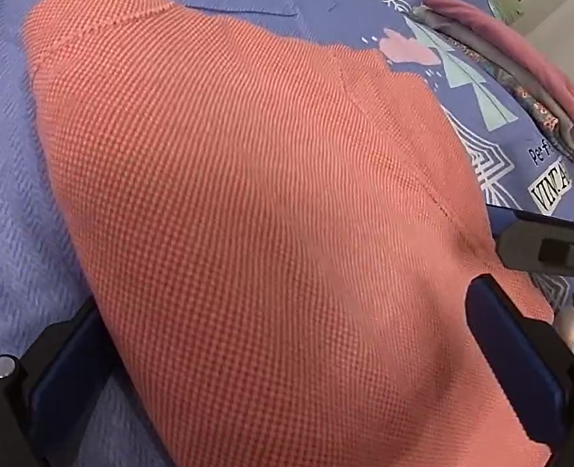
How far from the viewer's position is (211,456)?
0.09m

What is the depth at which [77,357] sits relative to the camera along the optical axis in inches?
3.23

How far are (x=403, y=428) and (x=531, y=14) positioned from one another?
3.765ft

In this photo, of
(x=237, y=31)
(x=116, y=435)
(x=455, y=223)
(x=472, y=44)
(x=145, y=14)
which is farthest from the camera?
(x=472, y=44)

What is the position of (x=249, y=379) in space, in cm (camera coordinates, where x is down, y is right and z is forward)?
(3.4, -0.9, 9.0)

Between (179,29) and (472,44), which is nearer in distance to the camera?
(179,29)

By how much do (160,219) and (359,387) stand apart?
67 millimetres

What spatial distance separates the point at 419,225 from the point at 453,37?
43.4 centimetres

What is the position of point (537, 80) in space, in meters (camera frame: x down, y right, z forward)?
(-0.162, 0.284, 0.367)

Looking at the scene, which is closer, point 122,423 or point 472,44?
point 122,423

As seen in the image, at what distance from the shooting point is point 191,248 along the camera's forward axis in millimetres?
94

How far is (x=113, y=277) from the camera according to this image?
9.1 cm

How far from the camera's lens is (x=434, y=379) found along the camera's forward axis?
0.399ft

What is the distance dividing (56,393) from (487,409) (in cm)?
14.4

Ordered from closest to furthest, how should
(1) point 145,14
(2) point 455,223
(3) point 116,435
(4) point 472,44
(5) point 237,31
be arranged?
1. (3) point 116,435
2. (1) point 145,14
3. (5) point 237,31
4. (2) point 455,223
5. (4) point 472,44

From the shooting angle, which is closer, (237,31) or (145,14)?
(145,14)

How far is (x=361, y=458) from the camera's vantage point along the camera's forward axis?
3.80 inches

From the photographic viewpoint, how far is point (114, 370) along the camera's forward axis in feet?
0.32

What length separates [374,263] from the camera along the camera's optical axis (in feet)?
0.42

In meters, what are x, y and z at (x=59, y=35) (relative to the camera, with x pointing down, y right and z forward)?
(-0.057, -0.070, 0.097)

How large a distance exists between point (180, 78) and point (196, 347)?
2.93 inches

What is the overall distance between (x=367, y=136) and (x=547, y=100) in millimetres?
341

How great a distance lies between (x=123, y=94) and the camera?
9.7 cm
